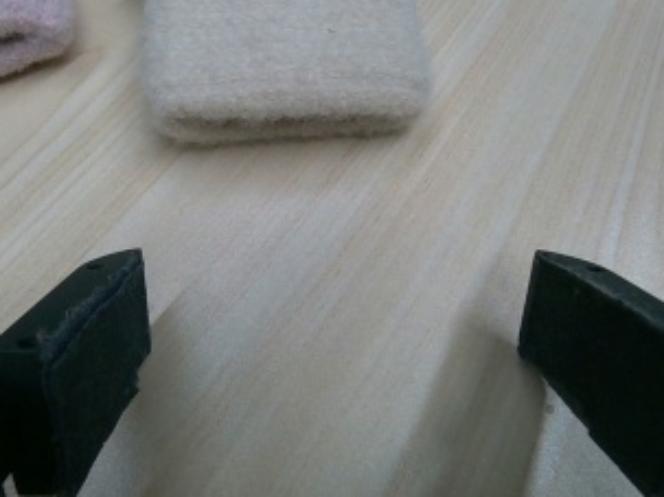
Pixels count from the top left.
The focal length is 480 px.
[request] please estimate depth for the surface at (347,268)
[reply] approximately 11.3 centimetres
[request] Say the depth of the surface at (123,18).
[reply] approximately 14.9 centimetres
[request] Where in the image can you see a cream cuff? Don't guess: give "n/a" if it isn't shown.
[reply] (290,60)
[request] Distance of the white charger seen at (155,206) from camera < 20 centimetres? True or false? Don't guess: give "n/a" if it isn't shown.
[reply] n/a
